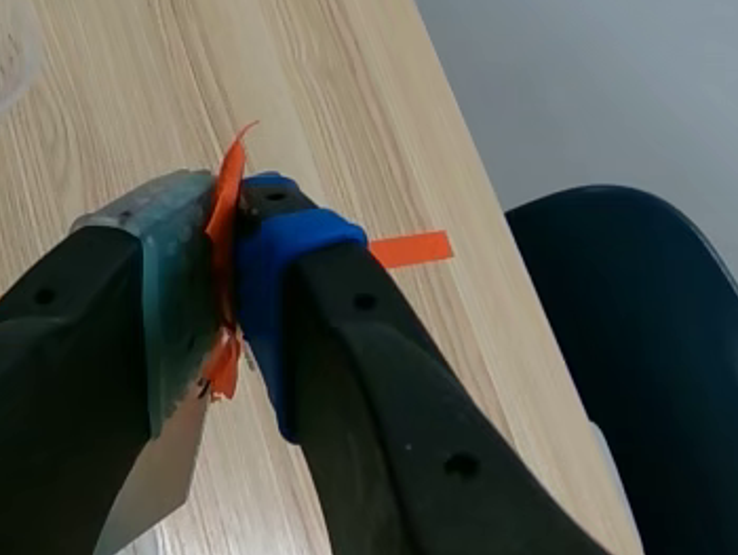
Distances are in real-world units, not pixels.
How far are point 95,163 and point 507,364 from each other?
298 millimetres

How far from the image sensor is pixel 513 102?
1.213m

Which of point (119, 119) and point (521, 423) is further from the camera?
point (521, 423)

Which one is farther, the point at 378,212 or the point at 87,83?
the point at 378,212

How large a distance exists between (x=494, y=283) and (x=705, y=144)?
0.763 metres

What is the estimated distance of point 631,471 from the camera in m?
0.613

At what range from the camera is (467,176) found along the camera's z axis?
2.012 ft

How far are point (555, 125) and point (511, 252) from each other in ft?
2.250

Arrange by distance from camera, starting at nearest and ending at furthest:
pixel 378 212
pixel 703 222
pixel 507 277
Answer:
pixel 378 212
pixel 507 277
pixel 703 222

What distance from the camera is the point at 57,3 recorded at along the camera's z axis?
1.540 ft

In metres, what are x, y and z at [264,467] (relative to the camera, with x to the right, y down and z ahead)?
(-0.056, 0.099, 0.447)

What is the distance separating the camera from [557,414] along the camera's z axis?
0.580 metres

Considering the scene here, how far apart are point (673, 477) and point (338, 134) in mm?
331

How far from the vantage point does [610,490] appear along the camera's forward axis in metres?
0.583

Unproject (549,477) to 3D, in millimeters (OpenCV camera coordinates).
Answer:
(115, 127, 556)

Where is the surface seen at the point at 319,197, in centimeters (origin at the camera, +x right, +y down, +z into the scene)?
(-3.2, -5.2, 53.0)

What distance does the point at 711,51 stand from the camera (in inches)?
42.06

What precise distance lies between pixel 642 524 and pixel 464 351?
0.186 meters

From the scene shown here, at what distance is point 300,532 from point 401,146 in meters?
0.273

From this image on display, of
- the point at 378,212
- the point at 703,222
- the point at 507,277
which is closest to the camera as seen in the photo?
the point at 378,212

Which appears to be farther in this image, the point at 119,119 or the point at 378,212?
the point at 378,212

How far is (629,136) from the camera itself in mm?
1228

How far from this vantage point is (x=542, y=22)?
42.41 inches
